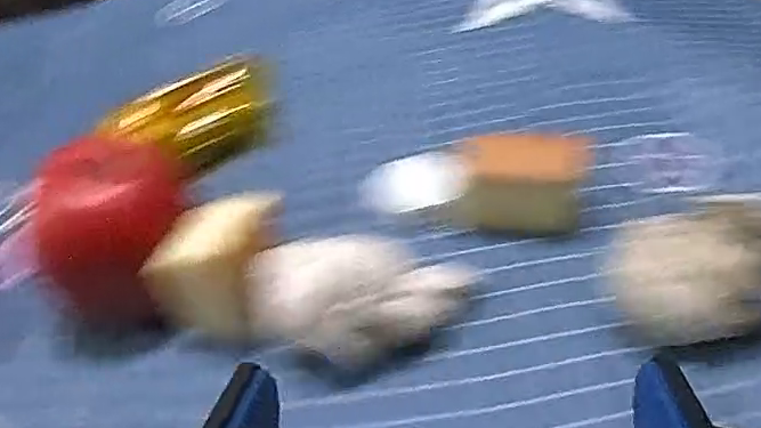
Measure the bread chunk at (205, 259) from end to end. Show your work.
Actual size ≈ 4.6 cm
Edges: (190, 329), (218, 199)
Size in pixels = √((218 − 190)² + (329 − 199)²) = 133 px
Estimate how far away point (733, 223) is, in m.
0.214
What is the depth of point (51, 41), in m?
0.491
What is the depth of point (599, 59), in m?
0.383
